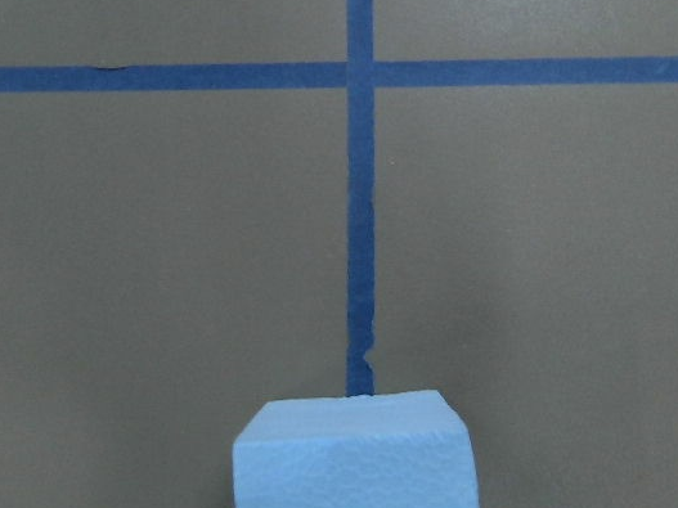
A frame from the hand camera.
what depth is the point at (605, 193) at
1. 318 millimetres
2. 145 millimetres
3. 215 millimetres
3
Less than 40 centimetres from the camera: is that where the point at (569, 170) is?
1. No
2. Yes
2
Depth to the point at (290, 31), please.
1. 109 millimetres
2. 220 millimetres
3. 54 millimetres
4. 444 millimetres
2
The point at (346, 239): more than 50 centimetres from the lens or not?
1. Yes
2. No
2
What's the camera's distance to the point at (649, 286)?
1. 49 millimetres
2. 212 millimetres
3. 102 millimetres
2
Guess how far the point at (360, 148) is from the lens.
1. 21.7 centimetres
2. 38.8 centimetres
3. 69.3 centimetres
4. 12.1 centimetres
1
